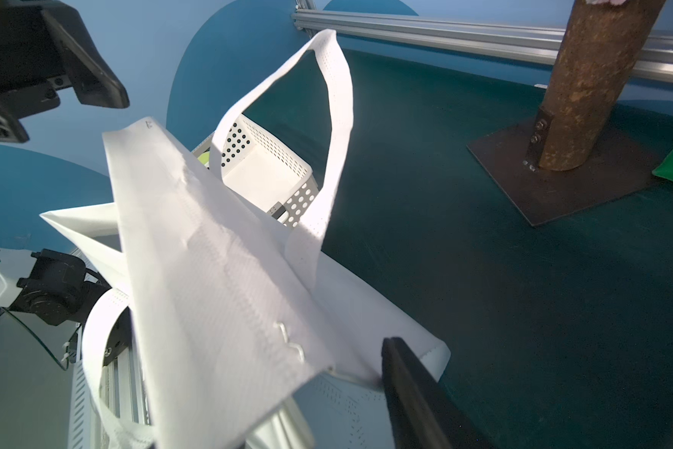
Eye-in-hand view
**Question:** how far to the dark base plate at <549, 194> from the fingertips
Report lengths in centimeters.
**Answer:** 35.4 cm.

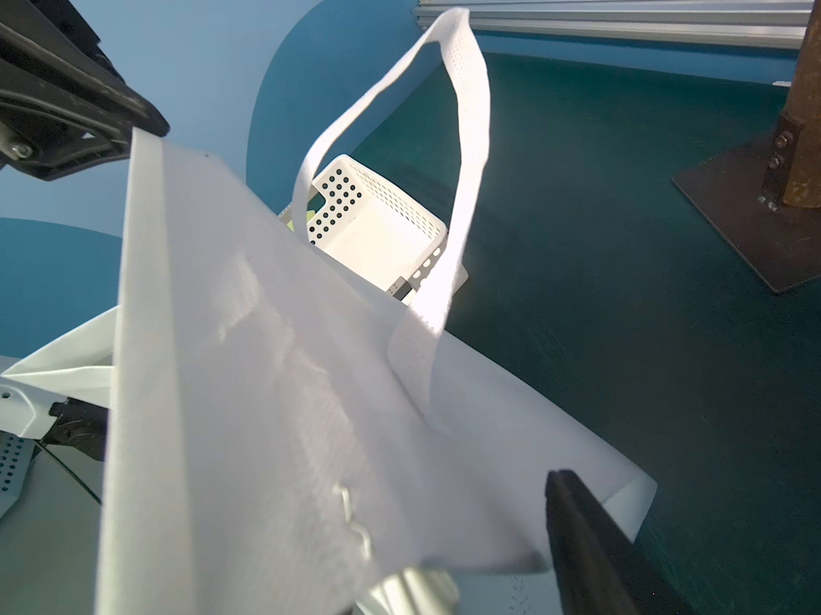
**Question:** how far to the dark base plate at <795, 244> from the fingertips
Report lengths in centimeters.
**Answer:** 34.3 cm.

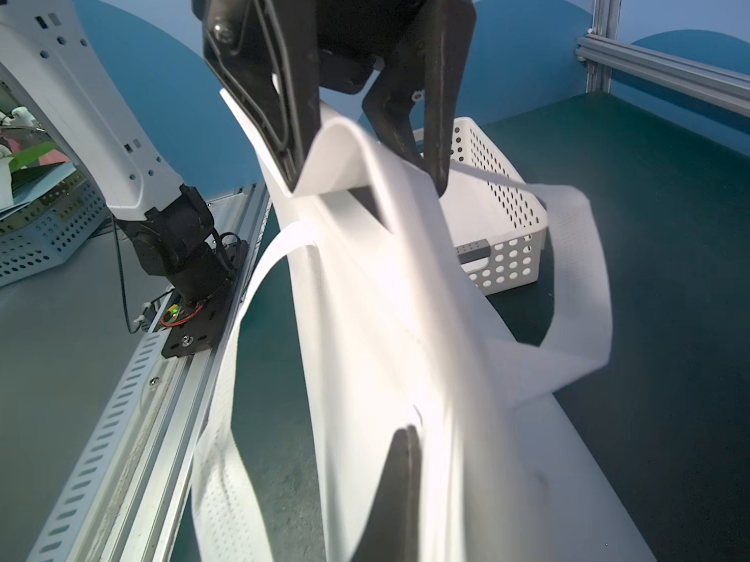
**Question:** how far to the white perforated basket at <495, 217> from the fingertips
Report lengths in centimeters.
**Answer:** 41.3 cm.

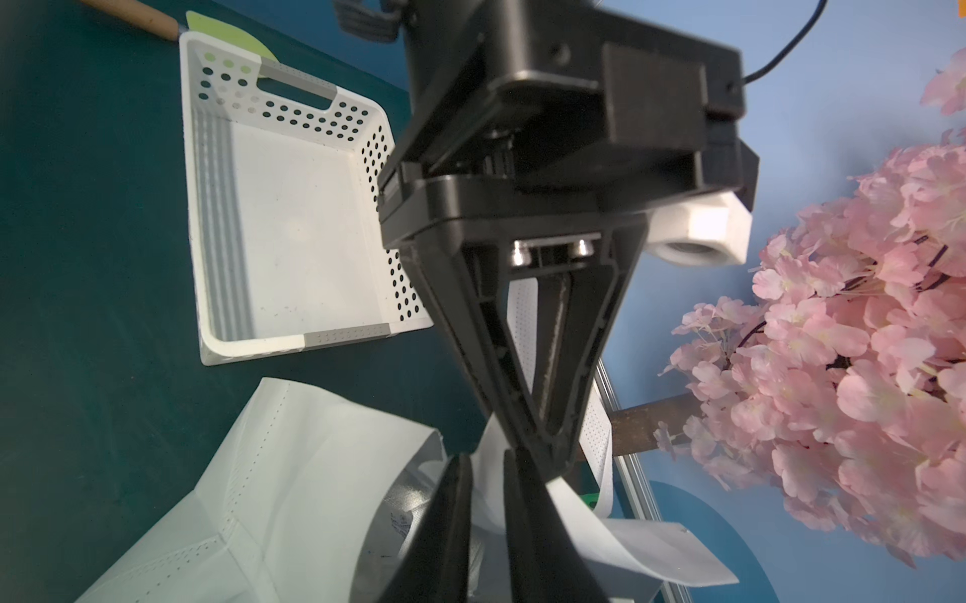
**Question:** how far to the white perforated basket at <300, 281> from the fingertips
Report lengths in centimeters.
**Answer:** 36.1 cm.

